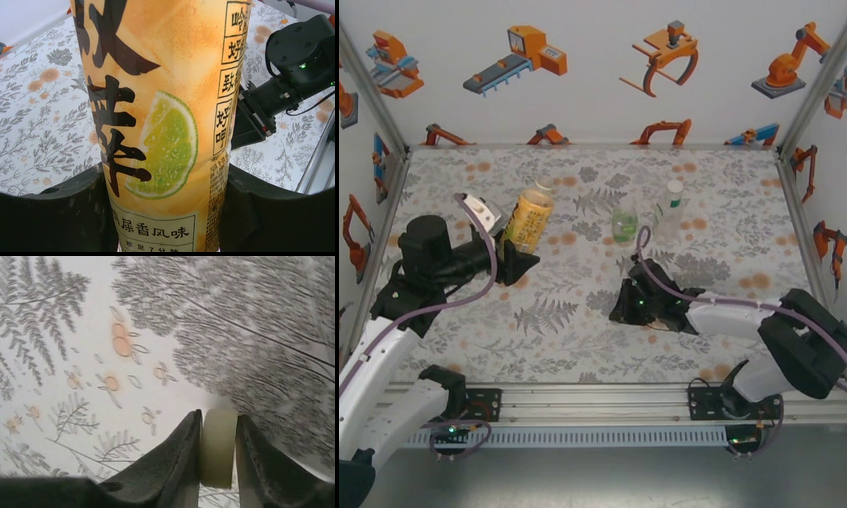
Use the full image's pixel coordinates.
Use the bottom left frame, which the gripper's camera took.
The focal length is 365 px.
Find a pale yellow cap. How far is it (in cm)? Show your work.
Position in the image: (219, 448)
Edges: (214, 487), (220, 409)
Span in pixels = √((220 - 214)² + (487 - 409)²) = 78 px
Actual span ≈ 3.0 cm
Depth = focal length · actual span / span in pixels = 365 · 3.0 / 78 = 14.0 cm
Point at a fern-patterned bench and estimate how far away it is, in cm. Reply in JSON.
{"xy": [313, 292], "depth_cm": 11.8}
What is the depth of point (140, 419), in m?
0.186
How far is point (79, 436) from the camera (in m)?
0.222
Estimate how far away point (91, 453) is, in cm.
22.2
